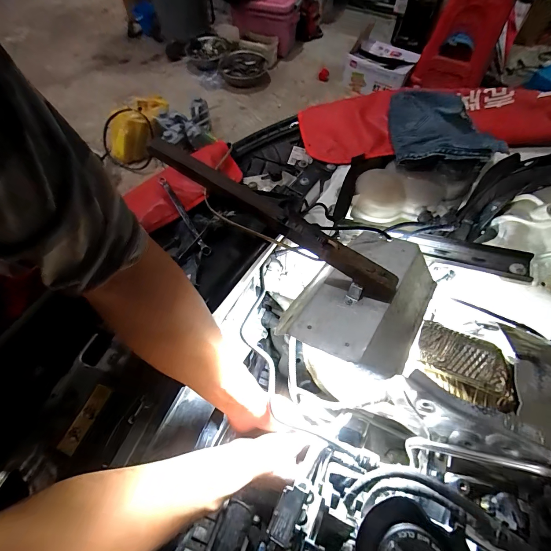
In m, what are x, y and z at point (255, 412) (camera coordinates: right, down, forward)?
(-0.025, 0.171, 0.376)

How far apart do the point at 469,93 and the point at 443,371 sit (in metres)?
0.621

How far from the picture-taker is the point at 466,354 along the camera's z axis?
13.31 inches

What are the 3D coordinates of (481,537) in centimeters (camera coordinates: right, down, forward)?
(18.1, 23.0, 26.3)

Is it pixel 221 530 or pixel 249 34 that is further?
pixel 249 34

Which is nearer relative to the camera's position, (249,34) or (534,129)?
(534,129)

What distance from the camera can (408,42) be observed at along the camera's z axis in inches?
80.10

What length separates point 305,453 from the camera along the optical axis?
39.9cm

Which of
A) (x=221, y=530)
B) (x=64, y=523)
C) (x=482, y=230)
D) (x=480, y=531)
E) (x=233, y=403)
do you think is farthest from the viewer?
(x=221, y=530)

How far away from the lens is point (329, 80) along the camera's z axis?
222.0 centimetres

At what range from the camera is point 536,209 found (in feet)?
1.591

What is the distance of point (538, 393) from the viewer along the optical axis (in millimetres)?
303

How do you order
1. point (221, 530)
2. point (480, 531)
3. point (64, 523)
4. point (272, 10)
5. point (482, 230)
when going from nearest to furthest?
point (64, 523), point (480, 531), point (482, 230), point (221, 530), point (272, 10)

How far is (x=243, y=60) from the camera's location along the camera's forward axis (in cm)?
220.8

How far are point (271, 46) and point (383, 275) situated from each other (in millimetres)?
2407

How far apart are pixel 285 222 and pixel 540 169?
1.475 feet

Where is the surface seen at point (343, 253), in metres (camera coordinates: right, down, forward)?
(0.089, -0.029, 0.393)

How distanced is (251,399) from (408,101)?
636mm

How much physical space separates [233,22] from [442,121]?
2383mm

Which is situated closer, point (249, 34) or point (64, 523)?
point (64, 523)

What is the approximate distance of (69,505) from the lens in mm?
246

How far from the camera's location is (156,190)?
52.2cm

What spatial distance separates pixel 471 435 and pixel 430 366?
73mm
